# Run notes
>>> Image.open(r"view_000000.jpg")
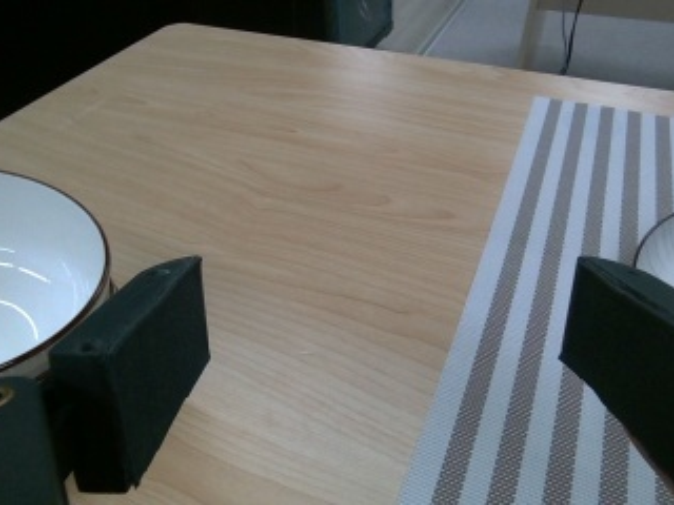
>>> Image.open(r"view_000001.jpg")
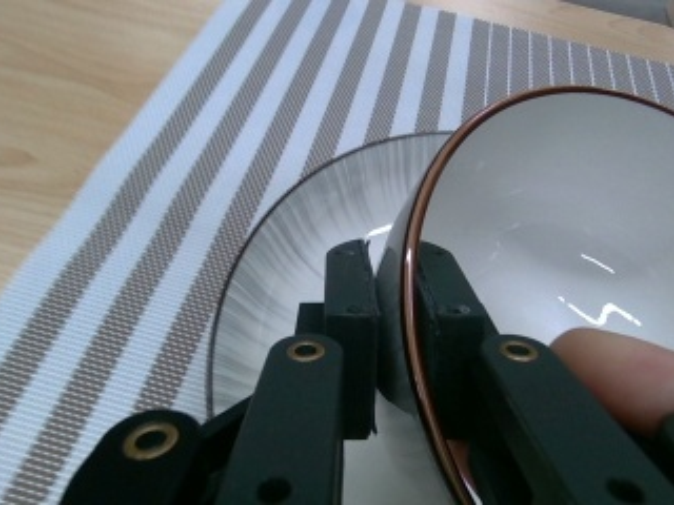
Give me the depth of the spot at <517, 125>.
~13.5 cm.
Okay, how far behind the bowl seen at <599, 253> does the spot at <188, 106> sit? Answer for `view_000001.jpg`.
~5.4 cm.
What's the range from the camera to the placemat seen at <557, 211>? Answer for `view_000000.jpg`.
~32.7 cm.
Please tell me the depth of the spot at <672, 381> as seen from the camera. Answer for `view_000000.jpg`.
~6.8 cm.
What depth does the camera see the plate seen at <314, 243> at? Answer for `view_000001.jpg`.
~16.4 cm.
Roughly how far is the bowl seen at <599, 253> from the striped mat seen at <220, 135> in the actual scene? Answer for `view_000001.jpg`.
~16.8 cm.
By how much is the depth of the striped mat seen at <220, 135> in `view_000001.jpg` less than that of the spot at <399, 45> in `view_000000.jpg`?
181.6 cm.
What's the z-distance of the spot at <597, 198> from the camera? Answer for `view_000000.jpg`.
~33.3 cm.
